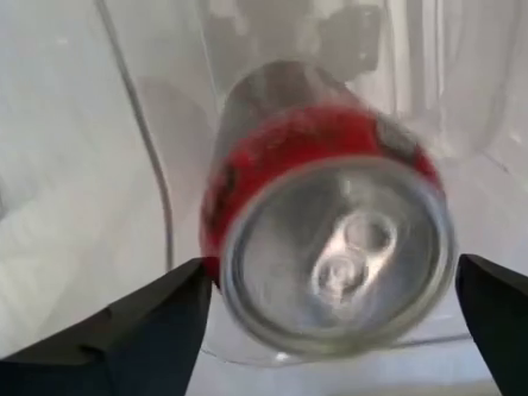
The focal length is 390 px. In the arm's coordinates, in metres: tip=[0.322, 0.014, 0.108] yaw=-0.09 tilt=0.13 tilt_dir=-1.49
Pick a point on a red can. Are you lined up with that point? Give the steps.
Red can: pixel (326, 226)
Going straight down, the gripper lands at: (340, 280)
Offset right in the picture ≈ -0.005 m
Offset up in the picture ≈ 0.020 m
Picture right, in the arm's axes = (cos(yaw), sin(yaw)) = (cos(-0.09), sin(-0.09)) = (0.996, -0.090)
Picture up, in the arm's axes = (-sin(yaw), cos(yaw)) = (0.090, 0.996)
Move = offset right × picture right + offset up × picture up = -0.005 × (0.996, -0.090) + 0.020 × (0.090, 0.996) = (-0.003, 0.020) m
Target = tip + move = (0.322, 0.014) + (-0.003, 0.020) = (0.319, 0.034) m
Length of the move = √((-0.003)² + 0.020²) = 0.02022 m
Lined up (within 0.02 m)? 0.02022 ≥ 0.02, so no
